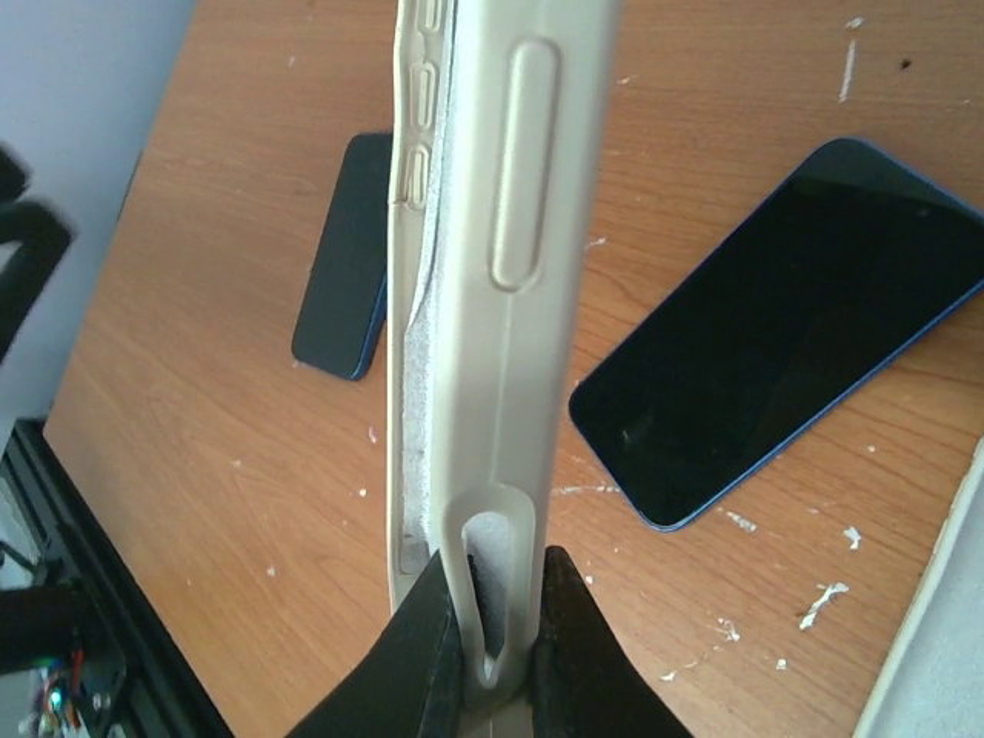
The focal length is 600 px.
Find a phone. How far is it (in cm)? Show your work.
Location: (855, 257)
Opposite edges: (601, 458), (938, 187)
Apparent size = sqrt((938 - 601)**2 + (458 - 187)**2) = 432 px
Physical size ~ 14.6 cm
Depth = focal length * physical size / apparent size = 600 * 14.6 / 432 = 20.3 cm
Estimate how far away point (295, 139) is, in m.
0.43
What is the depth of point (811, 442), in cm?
20.5
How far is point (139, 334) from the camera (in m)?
0.53
